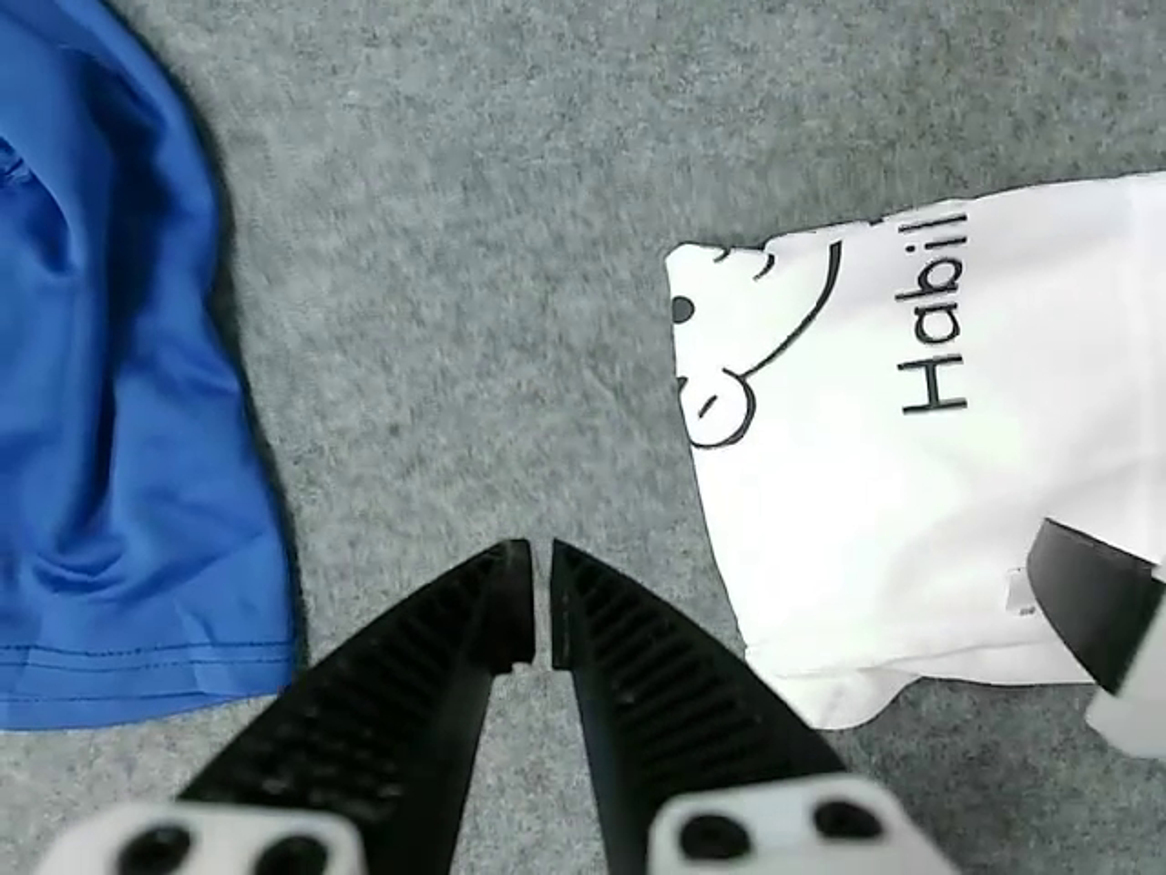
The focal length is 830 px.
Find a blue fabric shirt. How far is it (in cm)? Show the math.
Position in the image: (148, 600)
Opposite edges: (147, 57), (147, 717)
Size in the image = 717 − 57 = 660 px
True size ≈ 23.2 cm
Depth = focal length × true size / size in the image = 830 × 23.2 / 660 = 29.2 cm
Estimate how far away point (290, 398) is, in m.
0.305
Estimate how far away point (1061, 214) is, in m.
0.230
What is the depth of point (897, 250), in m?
0.239
